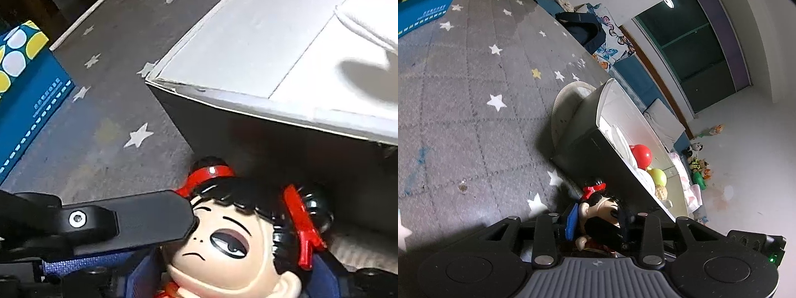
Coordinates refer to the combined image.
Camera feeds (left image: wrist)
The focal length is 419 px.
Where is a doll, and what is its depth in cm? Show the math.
Location: (232, 251)
Endpoints: (163, 255), (301, 287)
Apparent size = sqrt((301 - 163)^2 + (287 - 255)^2) = 142 px
Physical size: about 4.6 cm
Depth = focal length * physical size / apparent size = 419 * 4.6 / 142 = 13.6 cm
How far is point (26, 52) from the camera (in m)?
0.376
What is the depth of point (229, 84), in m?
0.236
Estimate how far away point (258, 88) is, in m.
0.253
